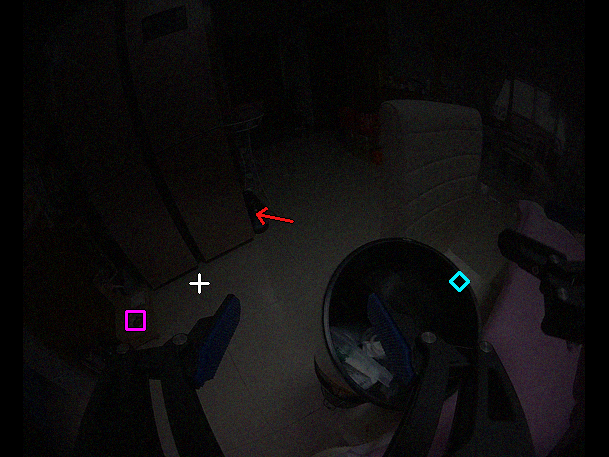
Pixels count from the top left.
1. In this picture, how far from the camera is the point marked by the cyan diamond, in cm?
Maybe 24.5cm.
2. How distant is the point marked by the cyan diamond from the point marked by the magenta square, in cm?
roughly 145.1cm
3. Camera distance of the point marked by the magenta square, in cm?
I'd say 92.0cm.
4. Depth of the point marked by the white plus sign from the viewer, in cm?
123.8cm, roughly.
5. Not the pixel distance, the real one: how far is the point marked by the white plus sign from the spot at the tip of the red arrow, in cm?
Around 60.4cm, point to point.
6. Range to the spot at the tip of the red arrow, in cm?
I'd say 145.9cm.
